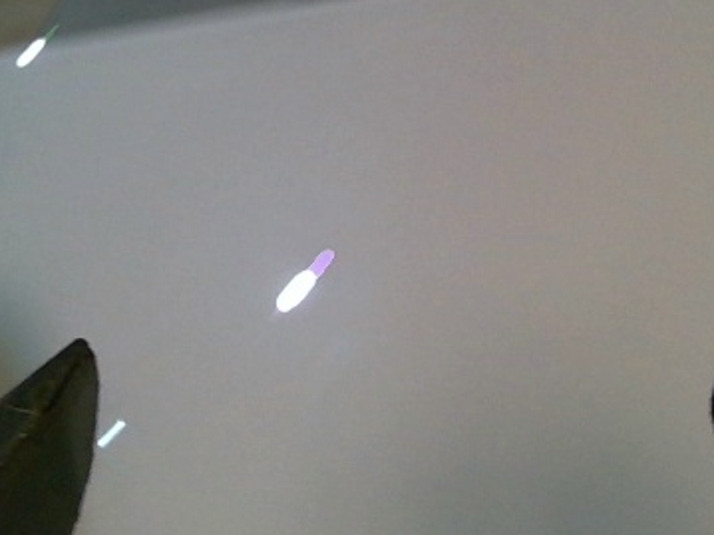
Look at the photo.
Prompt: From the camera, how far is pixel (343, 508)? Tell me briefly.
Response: Pixel (343, 508) has a depth from the camera of 42.2cm.

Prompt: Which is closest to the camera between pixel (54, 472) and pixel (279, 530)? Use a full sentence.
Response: Pixel (54, 472) and pixel (279, 530) differ in depth, and the closer of them is pixel (54, 472).

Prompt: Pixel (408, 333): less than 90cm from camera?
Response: Yes

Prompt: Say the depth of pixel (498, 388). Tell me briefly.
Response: The depth at pixel (498, 388) is 43.4cm.

